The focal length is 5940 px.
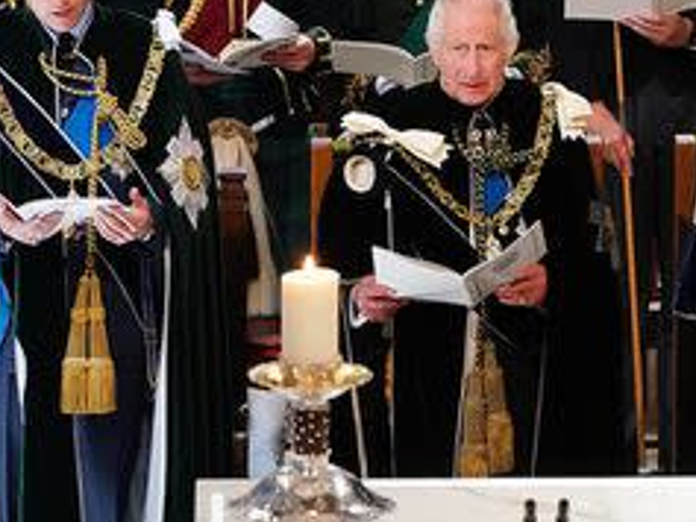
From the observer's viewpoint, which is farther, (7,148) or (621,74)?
(621,74)

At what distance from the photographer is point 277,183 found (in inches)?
558

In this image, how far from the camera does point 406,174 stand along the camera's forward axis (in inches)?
479

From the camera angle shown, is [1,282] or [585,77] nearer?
[1,282]

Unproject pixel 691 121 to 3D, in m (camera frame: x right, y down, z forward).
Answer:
(0.82, -0.33, 14.15)

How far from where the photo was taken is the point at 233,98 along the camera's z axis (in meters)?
14.2

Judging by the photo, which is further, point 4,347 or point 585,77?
point 585,77

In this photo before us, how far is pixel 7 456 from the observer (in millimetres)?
12118

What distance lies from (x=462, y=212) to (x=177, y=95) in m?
0.63

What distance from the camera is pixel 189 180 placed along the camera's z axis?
1204cm

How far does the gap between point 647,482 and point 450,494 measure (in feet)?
1.06

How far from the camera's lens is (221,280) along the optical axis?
12.3 metres

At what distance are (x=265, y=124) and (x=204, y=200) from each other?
2106mm

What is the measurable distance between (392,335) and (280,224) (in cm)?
188

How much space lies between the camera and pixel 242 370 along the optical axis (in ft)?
41.9

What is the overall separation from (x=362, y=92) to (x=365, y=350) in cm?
141

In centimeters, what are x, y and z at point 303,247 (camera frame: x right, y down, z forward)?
(-10, -3, 1398)

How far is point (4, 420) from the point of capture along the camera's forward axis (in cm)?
1209

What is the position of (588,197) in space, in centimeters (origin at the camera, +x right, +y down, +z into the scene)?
(50, -13, 1233)

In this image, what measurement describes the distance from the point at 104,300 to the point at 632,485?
114 inches

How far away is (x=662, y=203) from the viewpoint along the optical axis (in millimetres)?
14201
